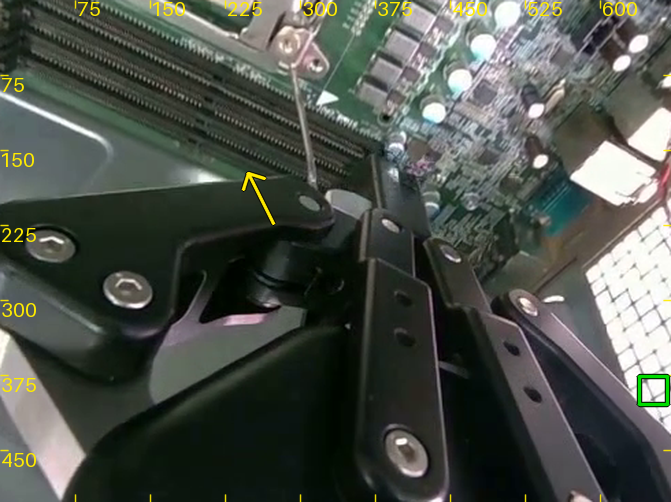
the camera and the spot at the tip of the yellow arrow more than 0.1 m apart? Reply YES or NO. YES
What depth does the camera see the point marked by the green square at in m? 0.153 m
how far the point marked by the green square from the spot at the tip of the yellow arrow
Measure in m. 0.162 m
